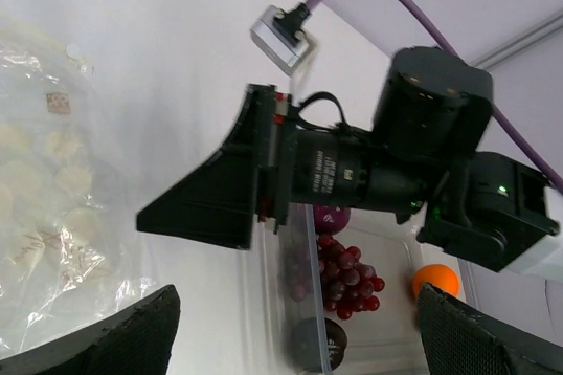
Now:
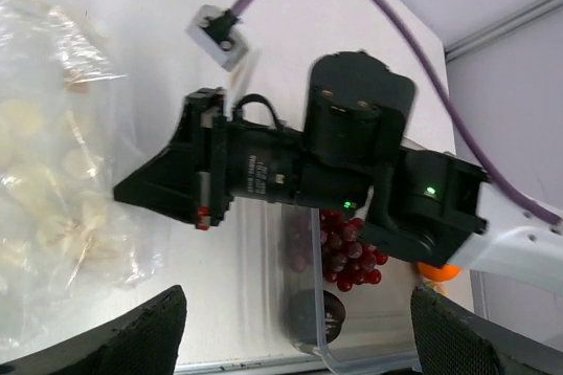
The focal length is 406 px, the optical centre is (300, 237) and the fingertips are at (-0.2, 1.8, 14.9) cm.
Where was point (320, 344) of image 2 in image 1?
[325, 370]
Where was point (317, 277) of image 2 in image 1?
[318, 304]
